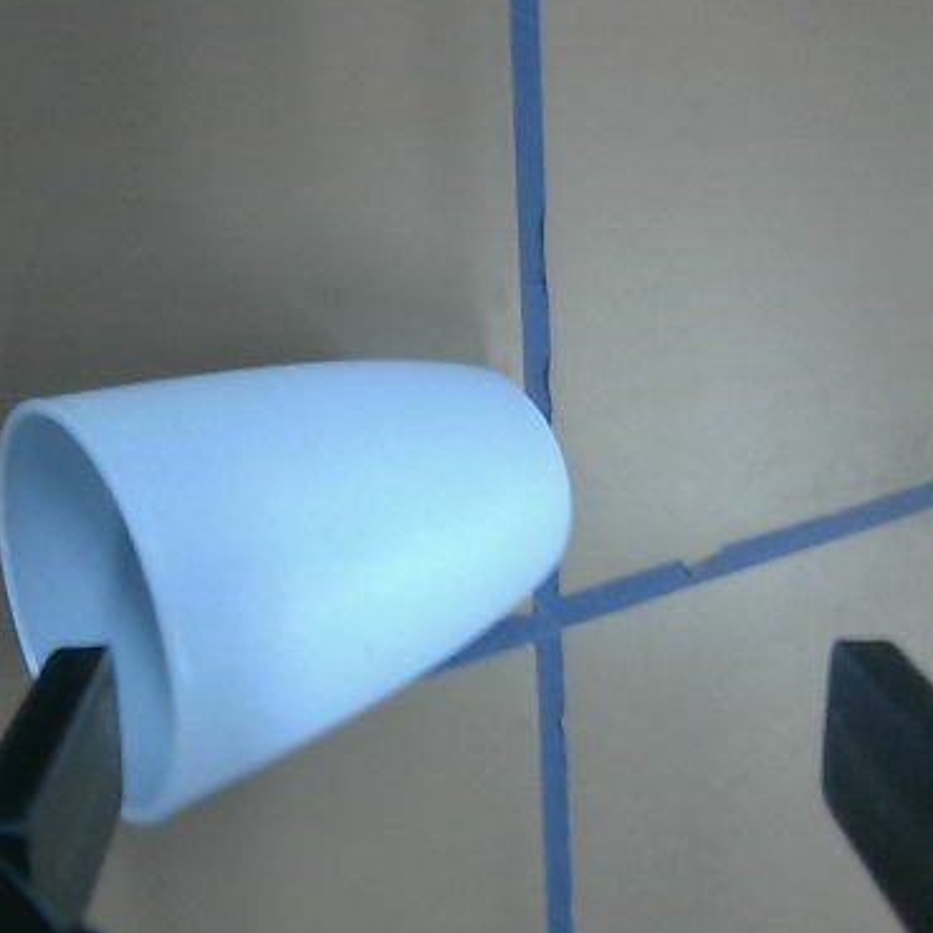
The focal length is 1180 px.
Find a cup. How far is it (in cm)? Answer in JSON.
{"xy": [289, 539], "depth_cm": 21.3}
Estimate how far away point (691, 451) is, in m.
0.361
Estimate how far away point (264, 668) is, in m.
0.208
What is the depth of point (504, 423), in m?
0.256
